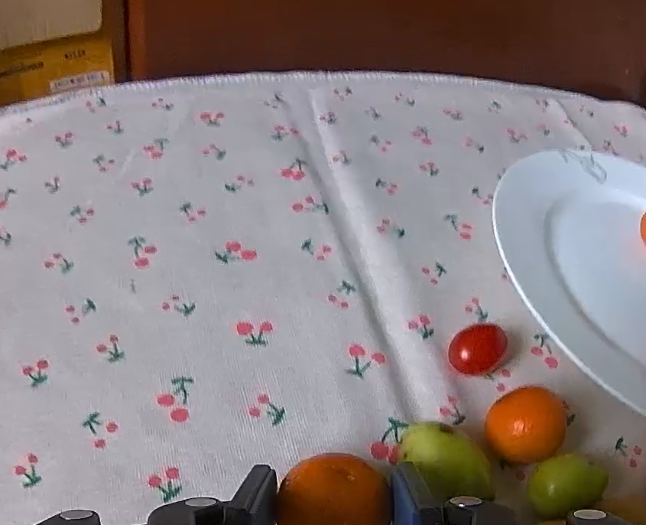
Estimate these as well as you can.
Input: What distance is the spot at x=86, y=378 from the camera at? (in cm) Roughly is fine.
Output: In this image, the depth of the spot at x=86, y=378 is roughly 19 centimeters.
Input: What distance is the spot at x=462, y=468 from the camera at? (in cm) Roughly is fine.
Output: In this image, the depth of the spot at x=462, y=468 is roughly 16 centimeters.
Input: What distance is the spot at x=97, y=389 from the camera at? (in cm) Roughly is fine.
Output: In this image, the depth of the spot at x=97, y=389 is roughly 19 centimeters.
